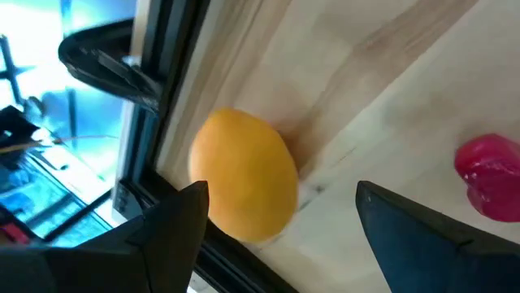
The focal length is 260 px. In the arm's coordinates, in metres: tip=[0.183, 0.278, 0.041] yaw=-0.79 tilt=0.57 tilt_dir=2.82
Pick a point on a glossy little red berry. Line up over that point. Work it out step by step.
Glossy little red berry: at (491, 187)
Where the gripper would land: (320, 146)
Error right in the image ≈ 0.068 m
Error up in the image ≈ 0.014 m (measured parallel to the ground, though from here the point appears below the landing spot)
Image right, in the arm's axes = (cos(yaw), sin(yaw)) = (cos(-0.79), sin(-0.79)) = (0.704, -0.710)
Image up, in the arm's axes = (-sin(yaw), cos(yaw)) = (0.710, 0.704)
Move = error right · image right + error up · image up = 0.068 · (0.704, -0.710) + 0.014 · (0.710, 0.704) = (0.058, -0.038) m
New position = tip + move = (0.183, 0.278) + (0.058, -0.038) = (0.241, 0.240) m
Length of the move = √(0.058² + (-0.038)²) = 0.069 m
Lined up already (within 0.02 m)? 0.069 ≥ 0.02, so no
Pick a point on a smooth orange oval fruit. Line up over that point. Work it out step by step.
Smooth orange oval fruit: at (244, 174)
Where the gripper would land: (320, 146)
Error right in the image ≈ -0.025 m
Error up in the image ≈ -0.006 m
Image right, in the arm's axes = (cos(yaw), sin(yaw)) = (cos(-0.79), sin(-0.79)) = (0.704, -0.710)
Image up, in the arm's axes = (-sin(yaw), cos(yaw)) = (0.710, 0.704)
Move = error right · image right + error up · image up = -0.025 · (0.704, -0.710) + (-0.006) · (0.710, 0.704) = (-0.022, 0.014) m
New position = tip + move = (0.183, 0.278) + (-0.022, 0.014) = (0.161, 0.292) m
Length of the move = √((-0.022)² + 0.014²) = 0.026 m
Lined up already (within 0.02 m)? 0.026 ≥ 0.02, so no
